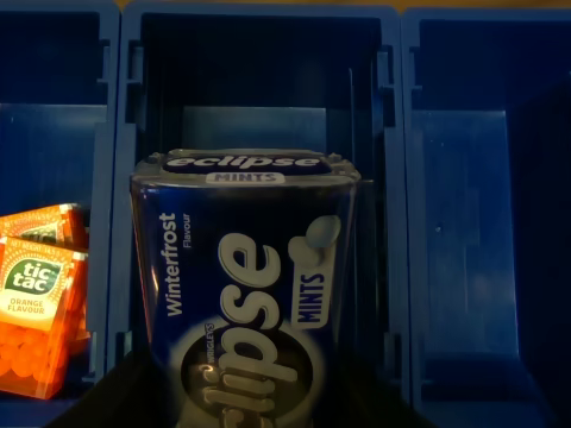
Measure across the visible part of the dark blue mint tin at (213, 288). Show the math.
Real size ≈ 3.6 cm
Edge pixels: (143, 288), (339, 288)
Size in the image = 339 - 143 = 196 px
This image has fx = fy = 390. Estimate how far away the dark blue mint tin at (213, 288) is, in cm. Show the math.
Distance = focal length · real size / size in the image = 390 · 3.6 / 196 = 7.2 cm
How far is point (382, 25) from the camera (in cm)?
13.7
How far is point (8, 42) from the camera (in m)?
0.152
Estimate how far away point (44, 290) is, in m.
0.159
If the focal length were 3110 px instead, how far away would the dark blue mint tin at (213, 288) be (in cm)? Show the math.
Distance = focal length · real size / size in the image = 3110 · 3.6 / 196 = 57.1 cm
